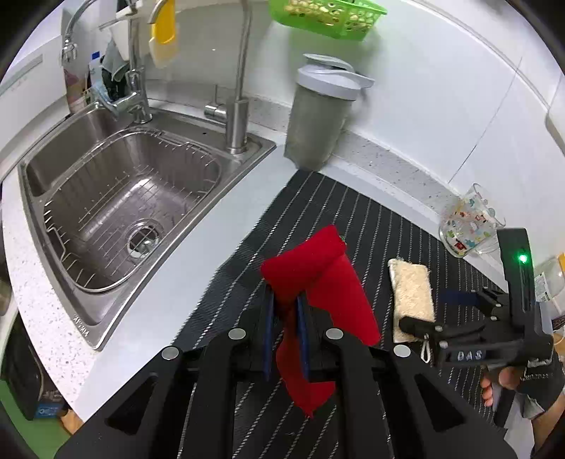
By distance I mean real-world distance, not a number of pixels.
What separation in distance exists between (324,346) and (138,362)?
0.599 ft

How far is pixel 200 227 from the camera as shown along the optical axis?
0.779 ft

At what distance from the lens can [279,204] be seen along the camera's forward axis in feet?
0.905

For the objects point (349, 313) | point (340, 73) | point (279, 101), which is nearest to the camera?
point (349, 313)

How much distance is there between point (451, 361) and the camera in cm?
11.3

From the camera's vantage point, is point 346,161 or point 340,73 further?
point 346,161

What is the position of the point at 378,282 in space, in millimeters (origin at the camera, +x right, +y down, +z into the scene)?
(111, 52, 238)

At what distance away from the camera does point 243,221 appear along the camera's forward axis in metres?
0.253

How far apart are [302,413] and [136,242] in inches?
16.27

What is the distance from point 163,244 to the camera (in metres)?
0.212

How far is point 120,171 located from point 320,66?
1.482 ft

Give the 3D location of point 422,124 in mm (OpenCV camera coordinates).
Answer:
(218, -181, 260)

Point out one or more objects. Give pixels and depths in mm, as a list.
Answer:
- red cloth [318, 275]: 136 mm

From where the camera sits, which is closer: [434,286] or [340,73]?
[340,73]

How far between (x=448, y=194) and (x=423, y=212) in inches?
2.44

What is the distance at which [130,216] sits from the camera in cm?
38.7

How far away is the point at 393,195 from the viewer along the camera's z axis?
340 mm

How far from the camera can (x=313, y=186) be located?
31.0 cm
